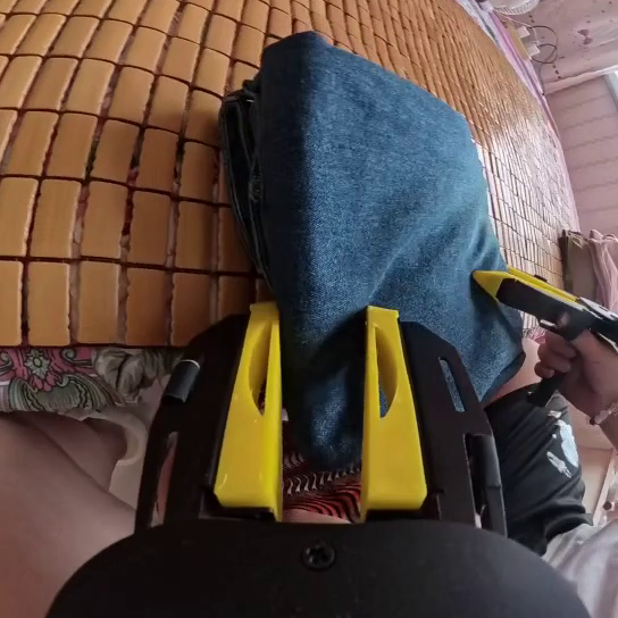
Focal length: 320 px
true distance the spot at (569,253) to the spot at (525,105):
50.7 cm
farther one between the spot at (240,277) and the spot at (525,105):
the spot at (525,105)
depth at the spot at (551,94):
136.8 cm
lens-to-spot at (552,71) distance:
122.0 cm
depth reading for the spot at (593,182):
130.0 cm
the spot at (240,277)–the spot at (551,94) distance:
235.9 cm
distance camera to the spot at (518,72):
82.4 cm
